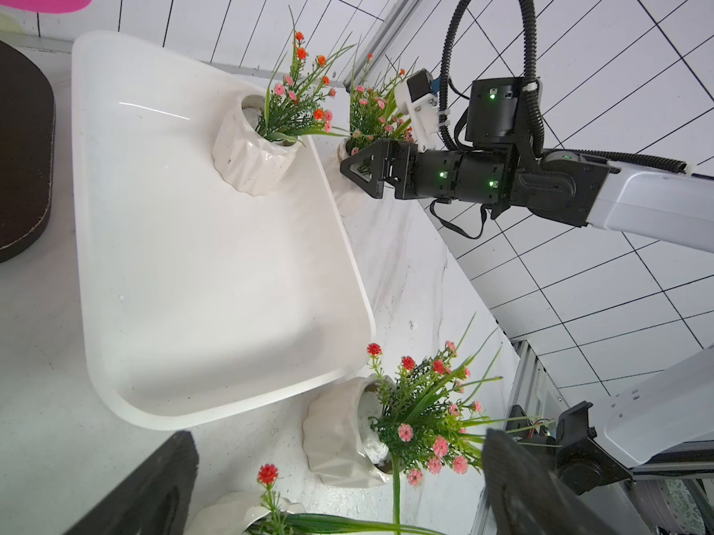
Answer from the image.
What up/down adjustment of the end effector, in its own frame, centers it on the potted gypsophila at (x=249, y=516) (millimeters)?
124 millimeters down.
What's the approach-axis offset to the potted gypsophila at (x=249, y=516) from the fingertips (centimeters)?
4.2 centimeters.
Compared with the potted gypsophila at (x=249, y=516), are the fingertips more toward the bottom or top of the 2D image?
Top.
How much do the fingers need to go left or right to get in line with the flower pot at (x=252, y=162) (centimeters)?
9.1 centimeters left.
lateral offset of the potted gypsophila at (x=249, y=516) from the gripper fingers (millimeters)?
50 millimeters left.
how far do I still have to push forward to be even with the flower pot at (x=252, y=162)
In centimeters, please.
31.3 centimeters.
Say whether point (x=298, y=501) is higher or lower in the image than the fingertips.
Lower.
